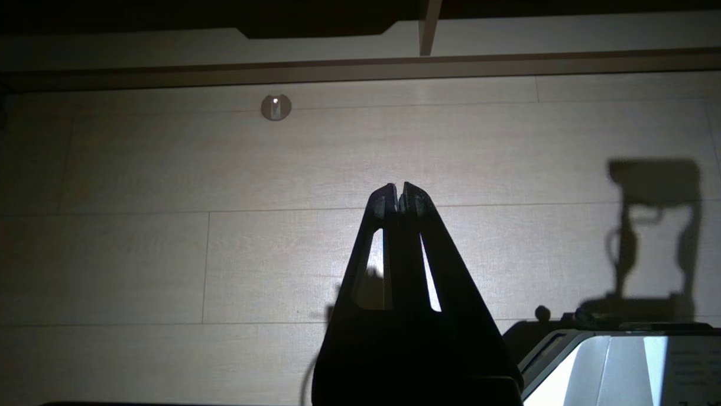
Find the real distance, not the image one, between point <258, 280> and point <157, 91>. 0.421 m
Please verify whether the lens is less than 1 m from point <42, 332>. Yes
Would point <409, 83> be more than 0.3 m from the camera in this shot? Yes
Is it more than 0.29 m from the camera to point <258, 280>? Yes
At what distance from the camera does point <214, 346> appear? 0.661 m
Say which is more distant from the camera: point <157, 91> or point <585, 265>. Point <157, 91>
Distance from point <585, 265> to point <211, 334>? 0.659 m
